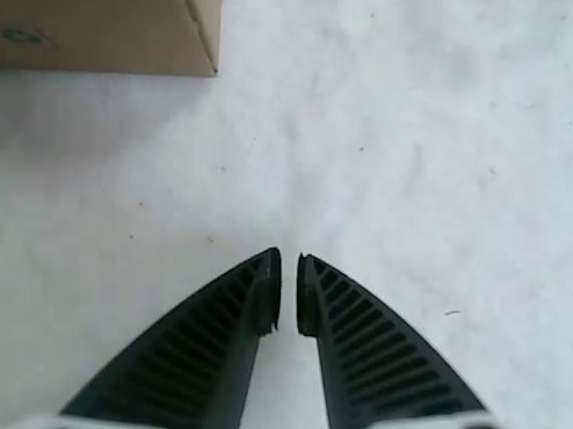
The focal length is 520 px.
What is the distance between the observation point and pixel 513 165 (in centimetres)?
15.4

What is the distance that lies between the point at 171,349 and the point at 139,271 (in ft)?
0.178

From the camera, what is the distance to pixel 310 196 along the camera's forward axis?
0.499ft

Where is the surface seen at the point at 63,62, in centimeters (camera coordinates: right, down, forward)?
(-5.9, -4.0, 14.1)

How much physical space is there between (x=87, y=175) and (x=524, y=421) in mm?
144

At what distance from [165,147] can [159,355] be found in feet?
0.233

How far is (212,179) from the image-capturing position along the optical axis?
0.152 metres

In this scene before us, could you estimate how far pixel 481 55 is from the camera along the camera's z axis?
156 millimetres

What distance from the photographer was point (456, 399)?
0.286 feet

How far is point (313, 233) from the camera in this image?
0.151 meters

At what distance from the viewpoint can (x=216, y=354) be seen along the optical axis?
100 mm

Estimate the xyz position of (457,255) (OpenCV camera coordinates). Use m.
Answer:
(0.050, 0.012, 0.152)

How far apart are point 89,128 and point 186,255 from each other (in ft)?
0.149

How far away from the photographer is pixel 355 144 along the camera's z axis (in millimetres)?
154

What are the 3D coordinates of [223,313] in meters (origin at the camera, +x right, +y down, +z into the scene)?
(-0.013, 0.021, 0.113)

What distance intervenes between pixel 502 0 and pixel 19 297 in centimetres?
16.5

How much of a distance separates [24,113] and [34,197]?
0.024 m

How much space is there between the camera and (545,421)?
5.88 inches
